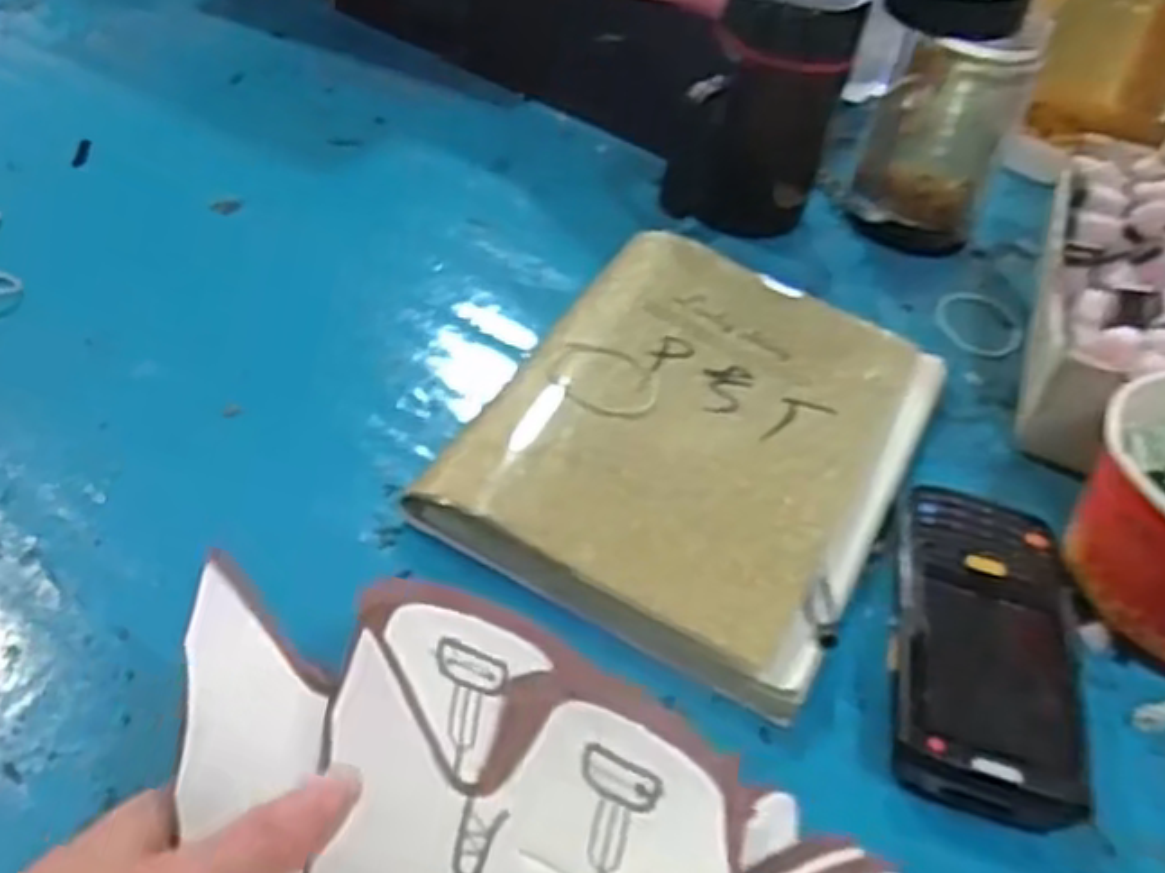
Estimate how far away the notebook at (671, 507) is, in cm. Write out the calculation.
Edge pixels: (406, 485), (805, 701)
True size: about 21.3 cm
Apparent size = sqrt((805 - 406)^2 + (701 - 485)^2) = 454 px
Focal length: about 1220 px
Depth = focal length * true size / apparent size = 1220 * 21.3 / 454 = 57.2 cm
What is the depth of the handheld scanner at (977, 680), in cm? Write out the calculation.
Edge pixels: (983, 498), (990, 819)
True size: about 12.8 cm
Apparent size = sqrt((990 - 983)^2 + (819 - 498)^2) = 321 px
Depth = focal length * true size / apparent size = 1220 * 12.8 / 321 = 48.6 cm
